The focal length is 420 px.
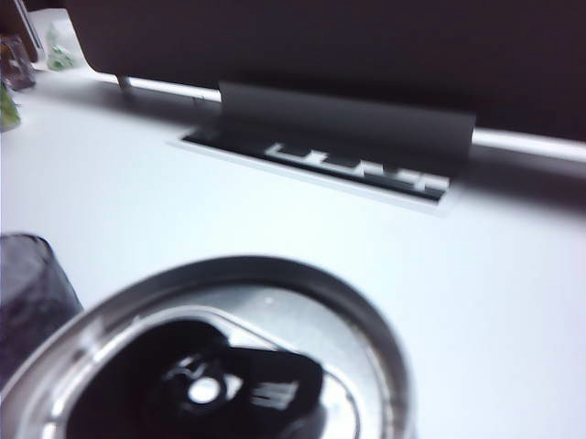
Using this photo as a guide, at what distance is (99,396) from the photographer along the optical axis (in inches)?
9.40

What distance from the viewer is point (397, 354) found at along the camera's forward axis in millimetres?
251

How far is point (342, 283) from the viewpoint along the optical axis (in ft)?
0.970

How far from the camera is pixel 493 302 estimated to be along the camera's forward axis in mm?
288

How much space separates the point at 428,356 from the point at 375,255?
100mm

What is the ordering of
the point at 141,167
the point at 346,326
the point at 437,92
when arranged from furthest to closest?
the point at 141,167, the point at 437,92, the point at 346,326

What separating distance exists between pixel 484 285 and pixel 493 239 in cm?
5.8

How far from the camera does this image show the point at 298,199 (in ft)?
1.389

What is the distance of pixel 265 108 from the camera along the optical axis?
56.6cm

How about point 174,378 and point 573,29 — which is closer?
point 174,378

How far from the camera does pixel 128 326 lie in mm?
269

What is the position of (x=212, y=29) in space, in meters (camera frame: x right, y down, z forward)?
(-0.119, -0.262, 0.581)

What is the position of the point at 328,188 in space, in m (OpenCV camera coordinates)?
(0.031, -0.031, 0.434)

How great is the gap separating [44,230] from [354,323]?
338 millimetres

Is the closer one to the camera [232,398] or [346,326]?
[232,398]

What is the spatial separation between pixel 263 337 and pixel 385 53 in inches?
13.21

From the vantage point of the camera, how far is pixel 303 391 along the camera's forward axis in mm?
229
